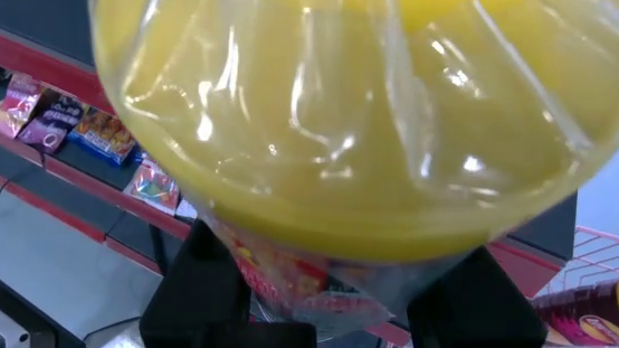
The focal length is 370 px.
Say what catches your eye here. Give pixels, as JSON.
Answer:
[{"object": "yellow-lidded can", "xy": [359, 109]}]

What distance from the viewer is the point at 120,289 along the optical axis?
1134 mm

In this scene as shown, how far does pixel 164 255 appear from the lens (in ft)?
3.591

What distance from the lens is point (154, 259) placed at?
109.6 centimetres

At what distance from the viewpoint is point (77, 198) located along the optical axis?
3.884 ft

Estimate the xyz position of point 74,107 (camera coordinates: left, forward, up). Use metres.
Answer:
(0.565, 0.840, 0.158)

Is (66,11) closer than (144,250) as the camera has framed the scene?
Yes

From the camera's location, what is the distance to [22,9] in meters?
0.415

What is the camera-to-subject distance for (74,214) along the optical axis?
1.162m

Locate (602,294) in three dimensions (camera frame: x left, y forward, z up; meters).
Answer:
(-0.313, 0.413, -0.129)

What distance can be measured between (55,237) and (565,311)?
1.395 metres

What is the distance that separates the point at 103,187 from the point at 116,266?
0.517 meters

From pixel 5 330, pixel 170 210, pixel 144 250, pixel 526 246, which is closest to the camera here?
pixel 526 246

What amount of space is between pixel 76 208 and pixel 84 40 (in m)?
0.980

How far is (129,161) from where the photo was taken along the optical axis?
0.777 m

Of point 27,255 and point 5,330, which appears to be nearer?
point 5,330

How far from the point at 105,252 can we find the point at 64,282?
0.505 ft

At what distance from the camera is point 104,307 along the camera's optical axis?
111.4 cm
